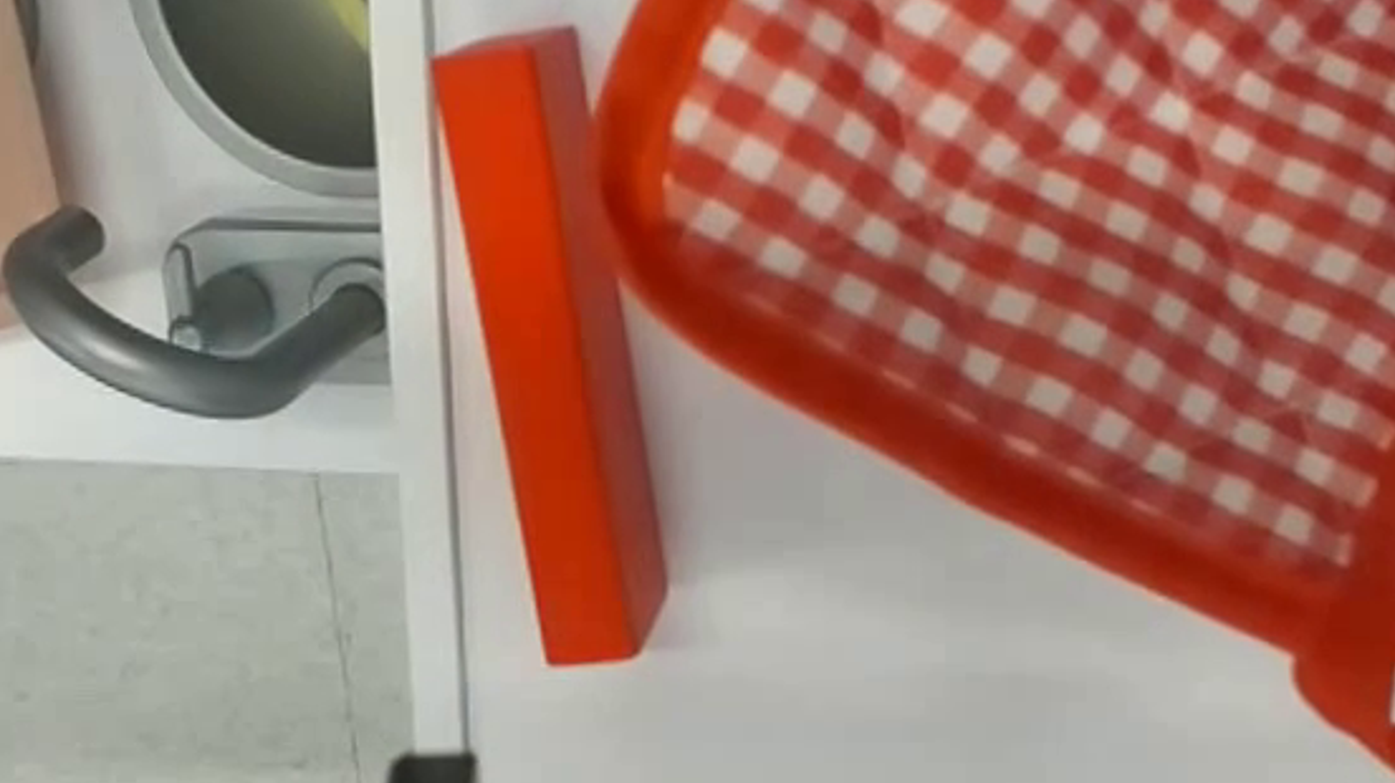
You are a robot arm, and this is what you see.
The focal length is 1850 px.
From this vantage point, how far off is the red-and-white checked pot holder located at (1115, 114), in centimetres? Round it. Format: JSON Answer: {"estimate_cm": 21}
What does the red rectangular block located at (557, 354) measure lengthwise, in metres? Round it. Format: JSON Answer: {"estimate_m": 0.09}
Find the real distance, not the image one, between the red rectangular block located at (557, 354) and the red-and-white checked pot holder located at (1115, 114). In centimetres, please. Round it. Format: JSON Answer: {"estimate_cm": 9}
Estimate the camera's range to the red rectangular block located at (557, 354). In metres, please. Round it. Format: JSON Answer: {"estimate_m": 0.26}
